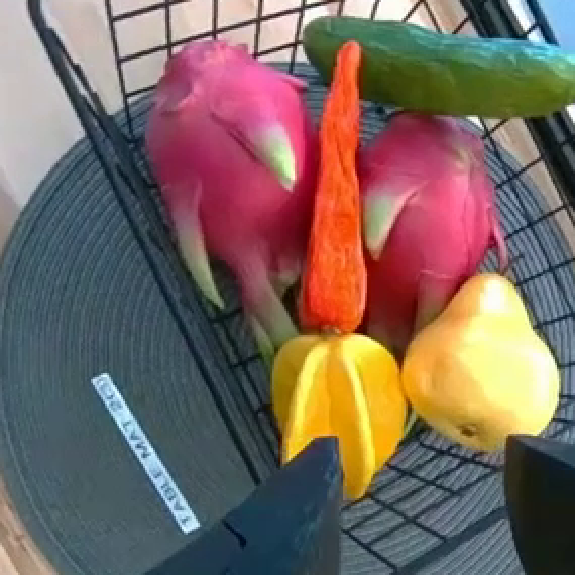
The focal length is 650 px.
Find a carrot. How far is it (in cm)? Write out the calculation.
Location: (335, 188)
Endpoints: (334, 61), (334, 331)
Size in the image = 331 − 61 = 270 px
True size ≈ 13.9 cm
Distance = focal length × true size ÷ size in the image = 650 × 13.9 ÷ 270 = 33.5 cm
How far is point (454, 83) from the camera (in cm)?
34.1
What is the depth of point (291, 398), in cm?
32.6
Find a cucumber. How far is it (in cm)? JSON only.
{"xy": [454, 67], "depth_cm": 33.5}
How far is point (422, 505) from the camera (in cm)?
40.3
